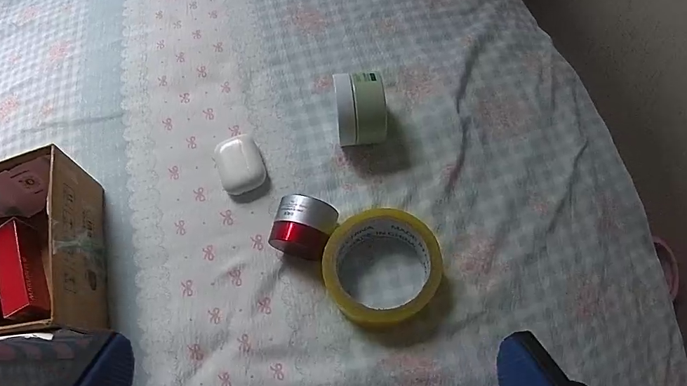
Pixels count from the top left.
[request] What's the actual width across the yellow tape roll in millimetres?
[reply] 96
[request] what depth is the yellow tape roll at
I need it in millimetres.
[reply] 359
